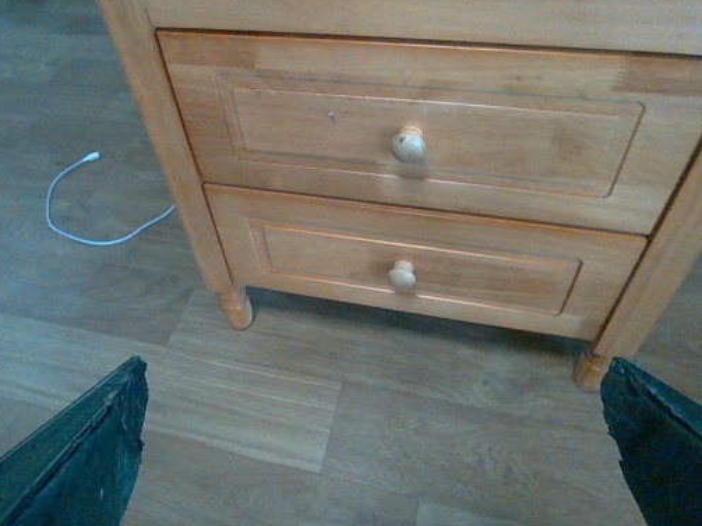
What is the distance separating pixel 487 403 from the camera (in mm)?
633

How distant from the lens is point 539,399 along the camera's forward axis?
633mm

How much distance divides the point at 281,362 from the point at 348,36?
0.420 metres

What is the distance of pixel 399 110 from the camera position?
1.302 feet

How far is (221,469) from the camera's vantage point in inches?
23.42

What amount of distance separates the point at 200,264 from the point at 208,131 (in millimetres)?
193

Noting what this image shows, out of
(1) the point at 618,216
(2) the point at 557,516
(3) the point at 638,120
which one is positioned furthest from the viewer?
(2) the point at 557,516

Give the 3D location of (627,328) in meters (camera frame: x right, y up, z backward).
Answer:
(0.255, -0.060, -0.530)

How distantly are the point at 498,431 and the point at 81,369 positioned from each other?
50.5cm

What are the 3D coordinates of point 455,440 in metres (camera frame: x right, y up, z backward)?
(0.111, -0.190, -0.607)

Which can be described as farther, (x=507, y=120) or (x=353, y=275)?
(x=353, y=275)

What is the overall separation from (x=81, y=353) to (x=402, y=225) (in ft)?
1.544

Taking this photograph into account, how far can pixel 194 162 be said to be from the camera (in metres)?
0.480

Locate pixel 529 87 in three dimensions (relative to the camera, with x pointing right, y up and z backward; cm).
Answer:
(11.5, 11.4, -36.3)

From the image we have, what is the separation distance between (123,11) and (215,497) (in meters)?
0.467

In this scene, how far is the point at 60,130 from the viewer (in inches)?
40.06

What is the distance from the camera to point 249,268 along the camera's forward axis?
59.0 cm

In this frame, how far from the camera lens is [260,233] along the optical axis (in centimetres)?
53.7

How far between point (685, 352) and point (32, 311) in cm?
83.2

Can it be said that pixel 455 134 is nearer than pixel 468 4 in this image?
No

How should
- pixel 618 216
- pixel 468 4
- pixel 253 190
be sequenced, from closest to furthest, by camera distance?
1. pixel 468 4
2. pixel 618 216
3. pixel 253 190

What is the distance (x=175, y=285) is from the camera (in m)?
0.761

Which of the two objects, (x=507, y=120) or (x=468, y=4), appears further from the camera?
(x=507, y=120)
